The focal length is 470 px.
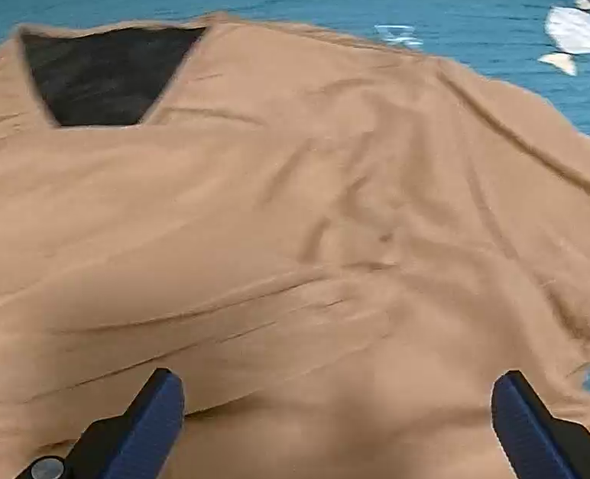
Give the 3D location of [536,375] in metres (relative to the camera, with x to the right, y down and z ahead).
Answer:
(0.110, 0.063, 0.190)

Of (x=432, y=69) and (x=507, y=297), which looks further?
(x=432, y=69)

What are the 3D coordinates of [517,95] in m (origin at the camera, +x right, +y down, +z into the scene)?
(0.146, -0.098, 0.278)

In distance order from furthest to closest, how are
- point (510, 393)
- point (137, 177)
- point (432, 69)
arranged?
1. point (432, 69)
2. point (137, 177)
3. point (510, 393)

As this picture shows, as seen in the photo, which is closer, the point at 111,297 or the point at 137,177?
the point at 111,297

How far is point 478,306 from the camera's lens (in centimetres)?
20.8

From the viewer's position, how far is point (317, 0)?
13.91 inches

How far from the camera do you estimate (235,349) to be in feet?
0.643

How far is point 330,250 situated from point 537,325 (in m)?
0.106

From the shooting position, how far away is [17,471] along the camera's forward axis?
159 millimetres

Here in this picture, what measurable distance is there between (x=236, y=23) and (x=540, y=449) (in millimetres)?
302

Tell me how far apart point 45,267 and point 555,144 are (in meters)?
0.301

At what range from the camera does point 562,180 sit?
0.830 ft

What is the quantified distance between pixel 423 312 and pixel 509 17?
0.335 metres

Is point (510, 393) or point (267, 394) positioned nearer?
point (510, 393)

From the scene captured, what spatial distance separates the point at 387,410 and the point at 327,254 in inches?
3.01

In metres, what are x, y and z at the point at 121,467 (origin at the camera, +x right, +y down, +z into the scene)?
(-0.034, 0.043, 0.078)

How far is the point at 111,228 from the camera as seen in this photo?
0.710 feet

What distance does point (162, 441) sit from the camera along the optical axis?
96mm

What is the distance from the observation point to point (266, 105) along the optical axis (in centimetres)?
26.1

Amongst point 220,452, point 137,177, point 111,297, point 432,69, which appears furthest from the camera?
point 432,69

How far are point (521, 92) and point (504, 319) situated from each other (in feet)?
0.547

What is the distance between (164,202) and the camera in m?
0.224
